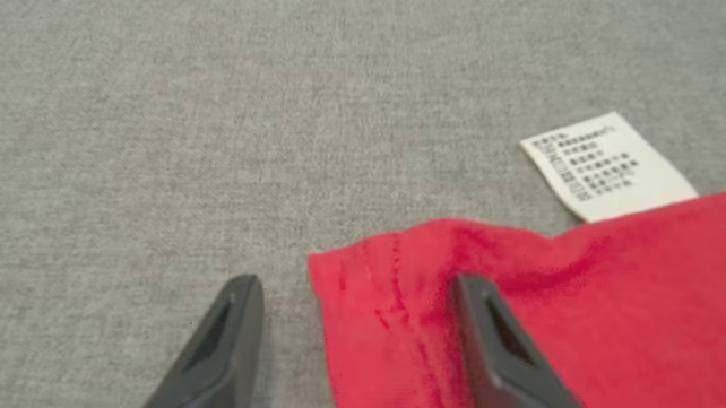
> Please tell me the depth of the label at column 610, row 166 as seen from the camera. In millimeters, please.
About 128 millimeters from the camera.
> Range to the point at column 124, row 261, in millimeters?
120 millimeters from the camera.
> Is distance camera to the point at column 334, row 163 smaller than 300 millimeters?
Yes
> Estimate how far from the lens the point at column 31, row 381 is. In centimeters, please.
Approximately 10.5 centimeters.
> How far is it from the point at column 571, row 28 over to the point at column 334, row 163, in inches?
It comes to 3.3 inches.
